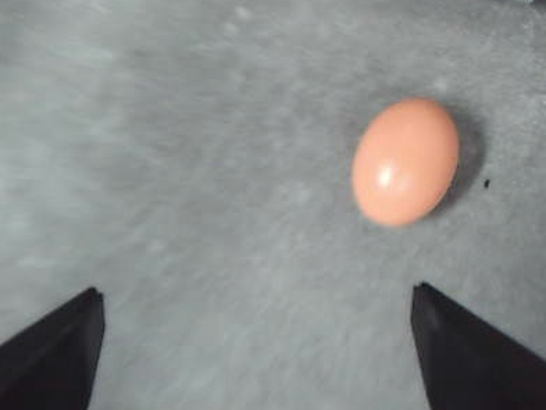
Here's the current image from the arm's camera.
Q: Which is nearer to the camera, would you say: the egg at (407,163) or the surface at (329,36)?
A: egg at (407,163)
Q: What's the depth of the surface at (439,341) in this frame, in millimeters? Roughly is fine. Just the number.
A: 107
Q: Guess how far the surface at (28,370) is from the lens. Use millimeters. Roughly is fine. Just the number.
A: 91
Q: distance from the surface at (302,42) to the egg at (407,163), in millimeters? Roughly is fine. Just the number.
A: 113
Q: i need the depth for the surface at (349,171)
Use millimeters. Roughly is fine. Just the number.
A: 312
